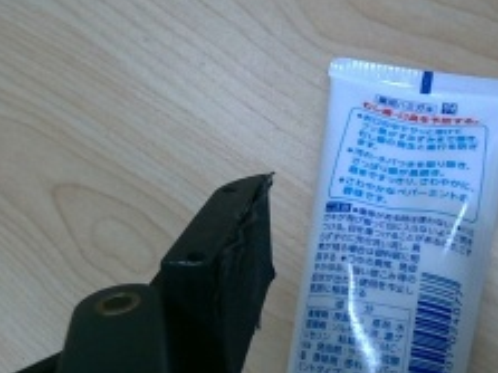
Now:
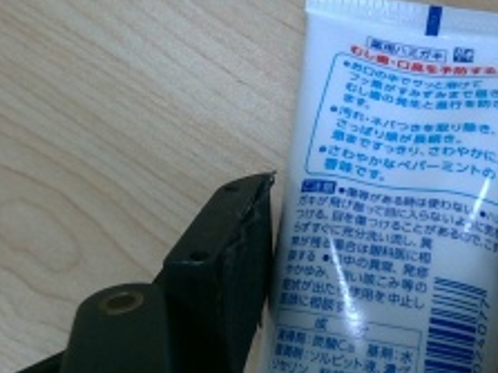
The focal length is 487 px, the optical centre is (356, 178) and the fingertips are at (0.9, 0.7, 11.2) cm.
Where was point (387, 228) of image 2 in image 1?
[388, 237]
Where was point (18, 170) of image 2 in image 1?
[110, 195]
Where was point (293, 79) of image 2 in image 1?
[319, 126]
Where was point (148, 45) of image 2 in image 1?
[209, 100]
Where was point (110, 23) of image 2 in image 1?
[180, 84]
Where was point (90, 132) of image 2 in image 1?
[164, 167]
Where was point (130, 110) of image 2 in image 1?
[195, 150]
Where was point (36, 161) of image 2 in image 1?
[124, 188]
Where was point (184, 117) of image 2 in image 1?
[235, 155]
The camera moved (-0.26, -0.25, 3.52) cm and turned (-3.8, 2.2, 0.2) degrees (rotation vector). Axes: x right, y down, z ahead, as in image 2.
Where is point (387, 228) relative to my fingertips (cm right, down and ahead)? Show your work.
In image 1: (388, 237)
Lens distortion: small
With the camera's turn undone = (388, 237) rotated by (3.8, -2.2, -0.2) degrees = (369, 204)
Parallax in y = 204 - 228 = -24 px
Pixels from centre = 204 - 178 = 26 px
Depth = (focal length · move down - pixels from centre · move ahead) / parallax = (487 · (-0.25) - 26 · 3.52) / (-24) = (-121.75 - 91.52) / (-24) = -213.27 / (-24) = 8.9 cm
Right of the camera = (x - centre x) · depth / focal length = (387 - 356) · 8.9 / 487 = 0.6 cm
Down from the camera = (y - centre y) · depth / focal length = (228 - 178) · 8.9 / 487 = 0.9 cm
From the fingertips = (right, down, depth) - fingertips = (0.6, 0.9, 8.9) - (0.9, 0.7, 11.2) = (-0.3, 0.2, -2.3) cm
If I closed now, would that point be between the fingertips? yes
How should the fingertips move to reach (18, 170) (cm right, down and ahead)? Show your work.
In image 1: (110, 195)
Lens distortion: small
With the camera's turn undone = (110, 195) rotated by (3.8, -2.2, -0.2) degrees = (86, 164)
Parallax in x = 86 - 18 = 68 px
Pixels from centre = 86 - 356 = -270 px
Depth = (focal length · move right - pixels from centre · move ahead) / parallax = (487 · (-0.26) - (-270) · 3.52) / 68 = (-126.62 - (-950.4)) / 68 = 823.78 / 68 = 12.1 cm
Right of the camera = (x - centre x) · depth / focal length = (18 - 356) · 12.1 / 487 = -8.4 cm
Down from the camera = (y - centre y) · depth / focal length = (170 - 178) · 12.1 / 487 = -0.2 cm
From the fingertips = (right, down, depth) - fingertips = (-8.4, -0.2, 12.1) - (0.9, 0.7, 11.2) = (-9.3, -0.9, 0.9) cm
If I closed now, would that point be between the fingertips? no
